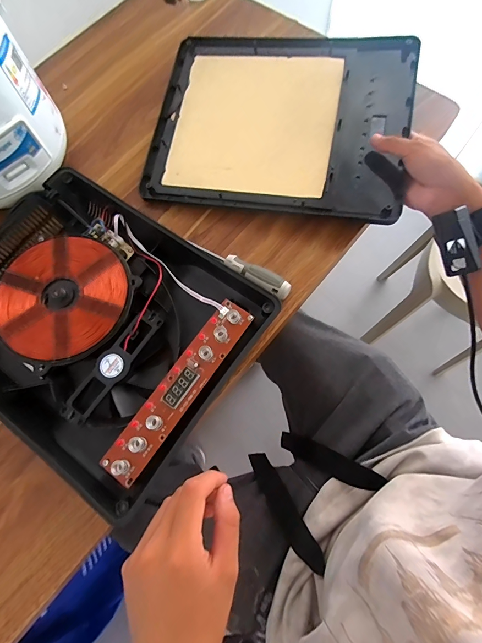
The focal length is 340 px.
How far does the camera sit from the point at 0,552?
1.160 ft

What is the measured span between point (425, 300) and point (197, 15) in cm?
72.2

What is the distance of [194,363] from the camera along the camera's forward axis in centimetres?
35.7

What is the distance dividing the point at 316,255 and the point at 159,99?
1.172 ft

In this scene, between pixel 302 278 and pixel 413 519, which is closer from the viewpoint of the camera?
pixel 413 519

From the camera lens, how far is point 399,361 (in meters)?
1.11

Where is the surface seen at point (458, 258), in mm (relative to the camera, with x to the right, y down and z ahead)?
(230, -67, 362)

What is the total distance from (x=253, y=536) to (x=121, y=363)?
1.070 ft

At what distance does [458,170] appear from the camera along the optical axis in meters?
0.38

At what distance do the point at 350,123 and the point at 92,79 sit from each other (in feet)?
1.42

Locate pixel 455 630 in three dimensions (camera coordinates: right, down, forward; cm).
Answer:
(12.7, 18.3, 20.2)

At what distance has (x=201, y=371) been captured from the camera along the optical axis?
1.165 feet

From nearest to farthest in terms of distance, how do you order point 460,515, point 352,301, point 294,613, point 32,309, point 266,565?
point 460,515 → point 32,309 → point 294,613 → point 266,565 → point 352,301

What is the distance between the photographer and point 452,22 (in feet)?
3.71

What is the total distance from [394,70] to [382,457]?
1.757 ft

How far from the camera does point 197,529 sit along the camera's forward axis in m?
0.24

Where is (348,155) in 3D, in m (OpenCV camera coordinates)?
(0.140, -0.216, 0.445)

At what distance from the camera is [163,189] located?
481 mm

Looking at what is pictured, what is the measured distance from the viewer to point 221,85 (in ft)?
1.64

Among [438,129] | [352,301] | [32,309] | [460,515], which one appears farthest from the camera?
[352,301]

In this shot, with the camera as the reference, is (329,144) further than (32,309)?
Yes

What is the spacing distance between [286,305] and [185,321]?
4.95 inches

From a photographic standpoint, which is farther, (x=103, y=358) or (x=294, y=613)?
(x=294, y=613)
